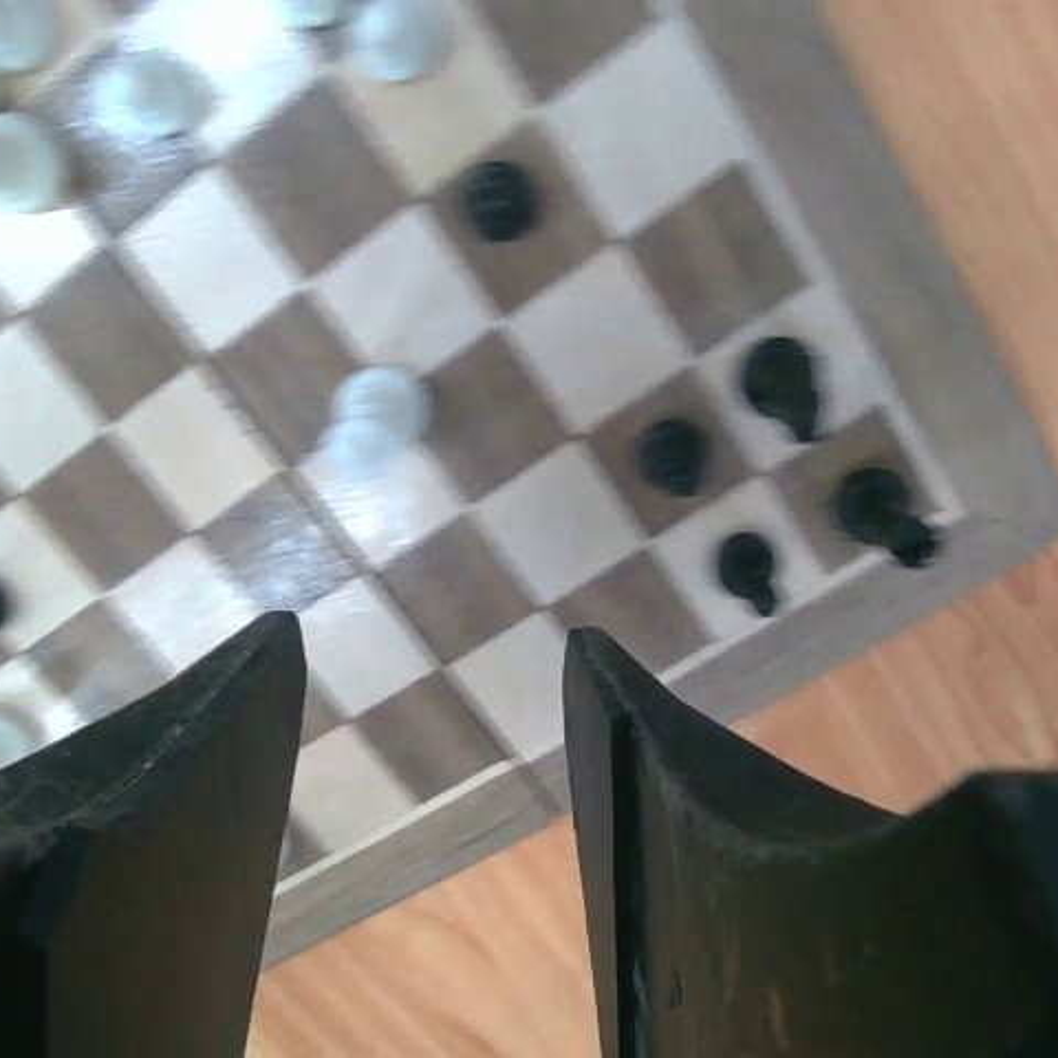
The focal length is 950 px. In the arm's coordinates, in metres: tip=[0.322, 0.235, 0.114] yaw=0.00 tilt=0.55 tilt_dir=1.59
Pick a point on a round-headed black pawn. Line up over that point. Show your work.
Round-headed black pawn: at (499, 186)
Going straight down, the gripper lands at: (448, 499)
Gap right in the picture ≈ 0.012 m
Gap up in the picture ≈ 0.068 m
Picture right, in the arm's axes = (cos(yaw), sin(yaw)) = (cos(0.00), sin(0.00)) = (1.000, 0.000)
Picture up, in the arm's axes = (-sin(yaw), cos(yaw)) = (0.000, 1.000)
Move = gap right * picture right + gap up * picture up = 0.012 * (1.000, 0.000) + 0.068 * (0.000, 1.000) = (0.012, 0.068) m
Goal = tip + move = (0.322, 0.235) + (0.012, 0.068) = (0.334, 0.303) m
Length of the move = sqrt(0.012^2 + 0.068^2) = 0.069 m
Lined up already (within 0.02 m)? 0.069 >= 0.02, so no
